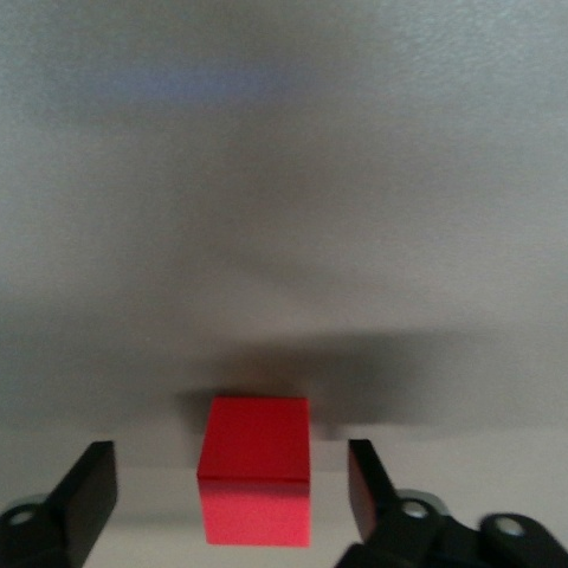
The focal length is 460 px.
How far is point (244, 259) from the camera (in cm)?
13.8
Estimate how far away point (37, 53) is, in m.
0.12
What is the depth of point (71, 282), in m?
0.15
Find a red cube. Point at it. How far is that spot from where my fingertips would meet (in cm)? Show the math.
Where the fingertips would meet: at (232, 452), depth ≈ 16.4 cm
Red cube: at (255, 450), depth ≈ 14.4 cm
Forward = object depth - fingertip depth = 14.4 - 16.4 = -2.0 cm
Right of the fingertips ≈ 0.9 cm
Down from the fingertips ≈ -0.8 cm
Straight-line distance = √(forward² + right² + down²) = √((-2.0)² + 0.9² + (-0.8)²) = 2.3 cm
